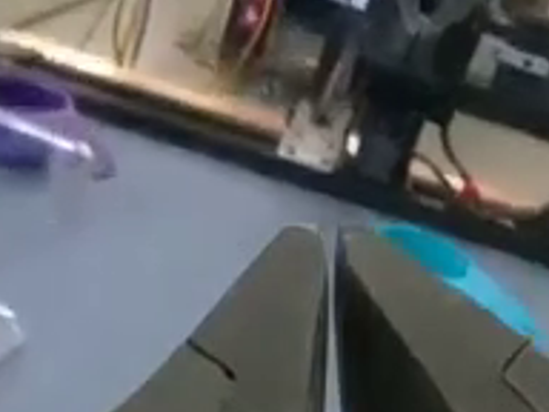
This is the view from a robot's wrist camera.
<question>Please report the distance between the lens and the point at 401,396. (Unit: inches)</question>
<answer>3.0 in.</answer>
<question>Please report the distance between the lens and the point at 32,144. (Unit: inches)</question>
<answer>25.4 in.</answer>
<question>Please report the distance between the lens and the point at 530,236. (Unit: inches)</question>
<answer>30.4 in.</answer>
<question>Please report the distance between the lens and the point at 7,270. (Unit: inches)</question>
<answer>20.3 in.</answer>
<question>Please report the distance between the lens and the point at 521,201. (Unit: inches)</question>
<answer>32.1 in.</answer>
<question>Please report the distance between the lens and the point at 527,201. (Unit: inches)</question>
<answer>32.1 in.</answer>
